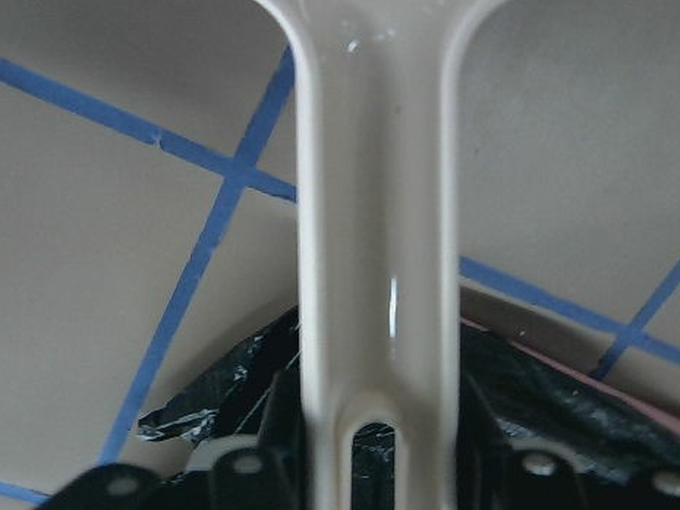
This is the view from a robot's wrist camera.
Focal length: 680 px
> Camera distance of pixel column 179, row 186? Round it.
12 inches.
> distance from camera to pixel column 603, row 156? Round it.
13 inches.
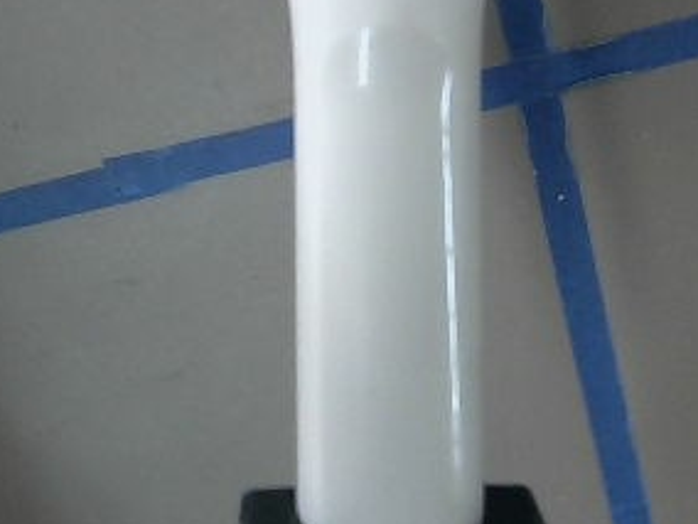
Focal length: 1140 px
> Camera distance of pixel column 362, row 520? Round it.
6 inches.
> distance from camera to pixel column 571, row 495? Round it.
12 inches.
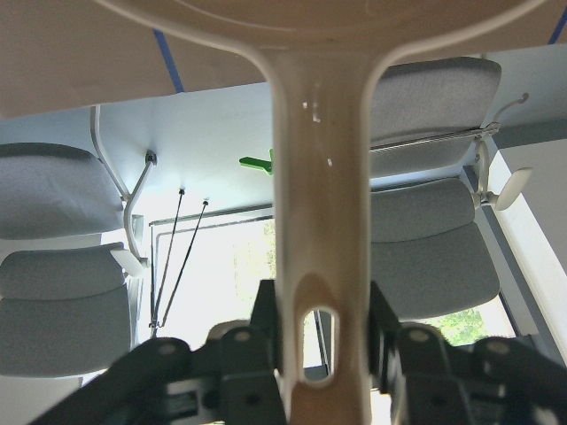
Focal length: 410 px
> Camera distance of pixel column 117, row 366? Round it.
4 inches.
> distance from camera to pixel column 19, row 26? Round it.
16 inches.
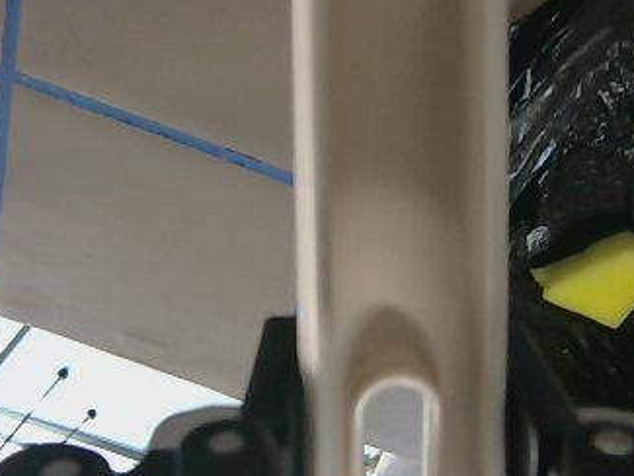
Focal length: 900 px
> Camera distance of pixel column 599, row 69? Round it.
18 inches.
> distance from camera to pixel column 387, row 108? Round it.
5 inches.
